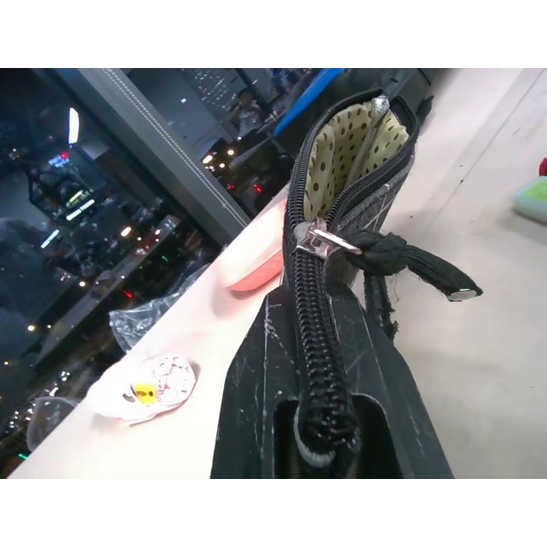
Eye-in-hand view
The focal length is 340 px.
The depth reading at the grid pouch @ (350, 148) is 16.2 cm.
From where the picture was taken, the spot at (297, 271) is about 7.4 cm away.
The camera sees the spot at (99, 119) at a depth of 68.4 cm.
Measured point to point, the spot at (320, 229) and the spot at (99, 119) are 76.8 cm apart.
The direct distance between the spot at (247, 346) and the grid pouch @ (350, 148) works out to 12.7 cm.
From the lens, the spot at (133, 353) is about 50.0 cm away.
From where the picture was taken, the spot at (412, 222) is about 27.5 cm away.
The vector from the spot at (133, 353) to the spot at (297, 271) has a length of 49.1 cm.
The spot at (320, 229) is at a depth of 8.1 cm.
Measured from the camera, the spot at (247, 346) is 6.9 cm away.
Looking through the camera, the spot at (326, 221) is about 9.4 cm away.
